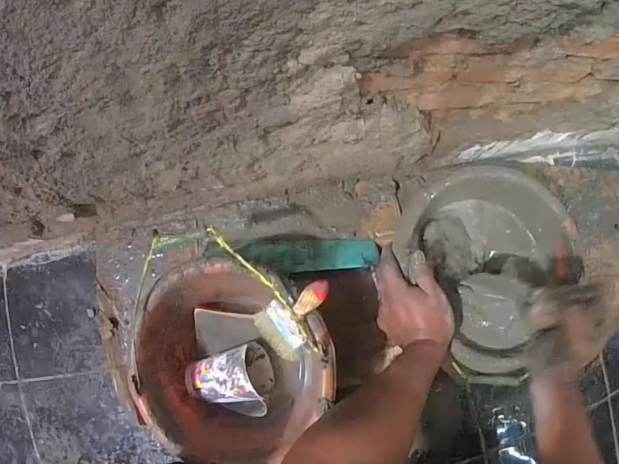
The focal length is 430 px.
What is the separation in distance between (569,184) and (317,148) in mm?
548

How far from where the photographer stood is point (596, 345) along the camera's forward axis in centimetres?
33.3

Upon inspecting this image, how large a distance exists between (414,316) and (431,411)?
0.29 meters

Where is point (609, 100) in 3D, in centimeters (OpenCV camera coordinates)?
(48.0, -22.6, 54.9)

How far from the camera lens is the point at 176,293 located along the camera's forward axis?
0.57m

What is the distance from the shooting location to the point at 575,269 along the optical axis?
539 millimetres

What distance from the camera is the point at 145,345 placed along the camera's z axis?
1.769ft

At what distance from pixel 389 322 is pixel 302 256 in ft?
0.67

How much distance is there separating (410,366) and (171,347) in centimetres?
35.9

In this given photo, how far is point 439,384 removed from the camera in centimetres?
69.5

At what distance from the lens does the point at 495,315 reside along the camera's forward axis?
1.835 feet

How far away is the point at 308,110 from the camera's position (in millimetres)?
490

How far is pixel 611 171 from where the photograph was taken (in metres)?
0.76

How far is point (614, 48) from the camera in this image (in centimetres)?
40.6

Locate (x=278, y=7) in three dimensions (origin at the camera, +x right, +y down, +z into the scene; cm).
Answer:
(-3.6, -17.2, 30.1)

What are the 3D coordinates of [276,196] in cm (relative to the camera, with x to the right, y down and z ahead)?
(-6.0, -6.1, 75.7)

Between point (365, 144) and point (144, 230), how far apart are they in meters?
0.44

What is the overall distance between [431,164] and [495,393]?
43.1cm
